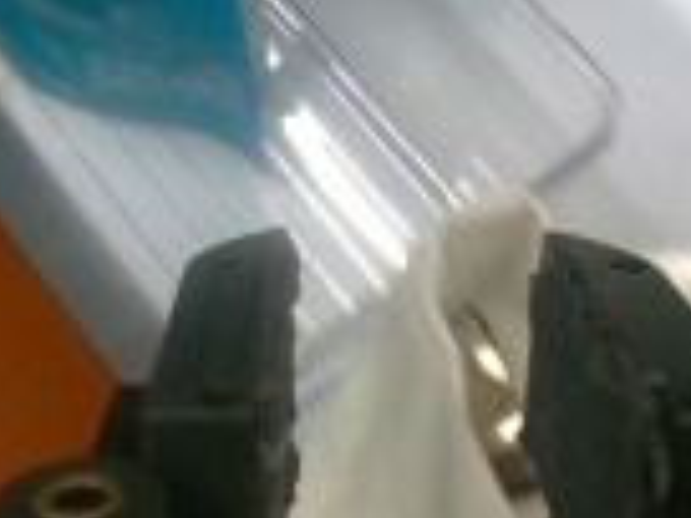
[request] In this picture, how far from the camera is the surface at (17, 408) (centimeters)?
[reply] around 18.5 centimeters
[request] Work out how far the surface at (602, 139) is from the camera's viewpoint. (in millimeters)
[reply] around 289 millimeters
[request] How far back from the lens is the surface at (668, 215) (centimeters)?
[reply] around 28.2 centimeters
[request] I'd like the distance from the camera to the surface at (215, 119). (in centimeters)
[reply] around 26.2 centimeters
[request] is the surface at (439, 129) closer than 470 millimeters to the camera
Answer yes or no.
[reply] yes
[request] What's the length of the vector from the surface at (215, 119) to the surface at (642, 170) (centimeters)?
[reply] around 11.0 centimeters
